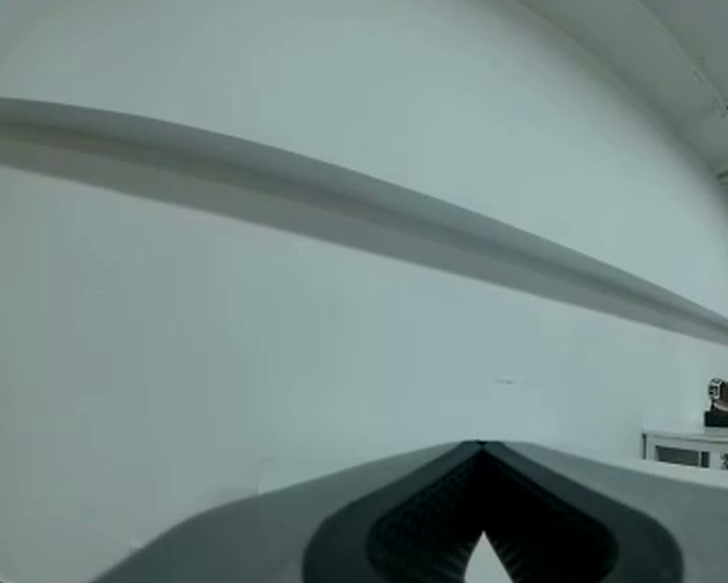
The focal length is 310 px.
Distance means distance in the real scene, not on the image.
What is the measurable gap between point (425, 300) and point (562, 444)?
2.452ft

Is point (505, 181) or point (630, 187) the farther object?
point (630, 187)

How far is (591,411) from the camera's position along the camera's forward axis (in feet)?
3.115

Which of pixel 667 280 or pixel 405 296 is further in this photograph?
pixel 667 280

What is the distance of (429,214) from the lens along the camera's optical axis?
923 millimetres

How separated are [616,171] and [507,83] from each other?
682mm

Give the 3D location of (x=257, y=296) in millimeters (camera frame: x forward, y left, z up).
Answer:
(827, 273, -13)

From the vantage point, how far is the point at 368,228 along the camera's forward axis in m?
0.904

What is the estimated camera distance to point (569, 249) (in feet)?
3.015

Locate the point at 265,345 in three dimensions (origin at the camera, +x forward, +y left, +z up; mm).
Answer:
(812, 251, -135)

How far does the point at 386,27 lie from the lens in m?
0.891

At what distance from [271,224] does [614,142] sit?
155.2cm

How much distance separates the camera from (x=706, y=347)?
1194 mm

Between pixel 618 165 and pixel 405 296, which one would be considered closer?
pixel 405 296

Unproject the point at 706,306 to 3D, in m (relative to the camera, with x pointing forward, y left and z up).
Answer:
(1.117, -2.030, -0.112)

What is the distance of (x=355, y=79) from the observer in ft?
2.762

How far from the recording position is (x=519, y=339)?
94.0 centimetres

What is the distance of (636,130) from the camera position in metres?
1.165

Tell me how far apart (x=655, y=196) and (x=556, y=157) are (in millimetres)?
812

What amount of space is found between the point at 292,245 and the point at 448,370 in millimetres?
563

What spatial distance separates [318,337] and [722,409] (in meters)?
1.690
